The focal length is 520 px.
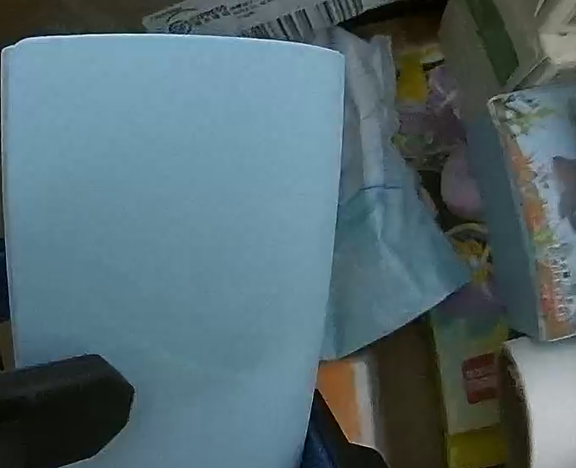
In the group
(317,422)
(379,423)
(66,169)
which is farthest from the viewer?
(379,423)

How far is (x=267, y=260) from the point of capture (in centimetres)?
9.6

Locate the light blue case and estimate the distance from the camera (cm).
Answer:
(169,335), 9.5 cm

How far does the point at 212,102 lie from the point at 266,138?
0.037ft

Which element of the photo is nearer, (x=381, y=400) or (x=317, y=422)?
(x=317, y=422)

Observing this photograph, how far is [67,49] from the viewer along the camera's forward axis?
0.266 ft

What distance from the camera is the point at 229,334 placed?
0.321 ft

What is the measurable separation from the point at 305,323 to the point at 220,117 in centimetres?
4.2

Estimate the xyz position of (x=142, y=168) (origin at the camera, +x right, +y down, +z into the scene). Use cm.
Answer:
(-2.5, -1.2, 8.8)

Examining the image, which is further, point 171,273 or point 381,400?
point 381,400

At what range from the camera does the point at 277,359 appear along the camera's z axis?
10.2 centimetres

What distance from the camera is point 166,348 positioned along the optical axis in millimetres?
95

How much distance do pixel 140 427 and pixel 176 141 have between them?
57 millimetres

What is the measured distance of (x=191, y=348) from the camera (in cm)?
9.6

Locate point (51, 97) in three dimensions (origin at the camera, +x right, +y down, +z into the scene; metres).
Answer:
(-0.040, -0.025, 0.082)

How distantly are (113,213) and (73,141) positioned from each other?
15 mm

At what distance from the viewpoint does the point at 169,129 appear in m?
0.088

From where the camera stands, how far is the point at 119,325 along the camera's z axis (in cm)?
9.2

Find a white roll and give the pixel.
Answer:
[562,419]
